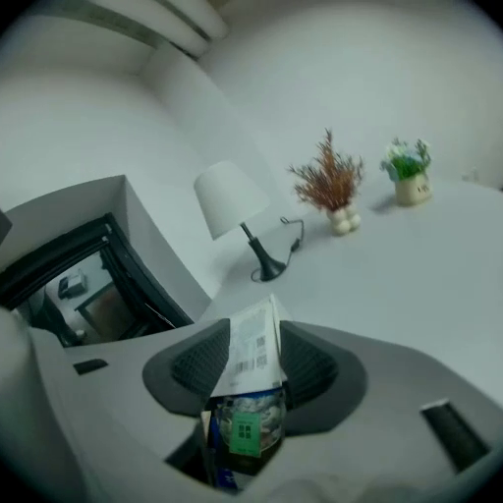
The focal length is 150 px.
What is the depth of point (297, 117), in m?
0.689
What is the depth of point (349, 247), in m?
0.354
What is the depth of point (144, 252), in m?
0.588
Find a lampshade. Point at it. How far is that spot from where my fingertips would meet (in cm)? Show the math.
Where the fingertips would meet: pixel (246, 317), depth ≈ 10.7 cm
Lampshade: pixel (230, 197), depth ≈ 34.6 cm
Forward = object depth - fingertip depth = 34.6 - 10.7 = 23.9 cm
Right of the fingertips ≈ -5.3 cm
Down from the fingertips ≈ -17.5 cm
Straight-line distance = sqrt(forward^2 + right^2 + down^2) = sqrt(23.9^2 + (-5.3)^2 + (-17.5)^2) = 30.1 cm
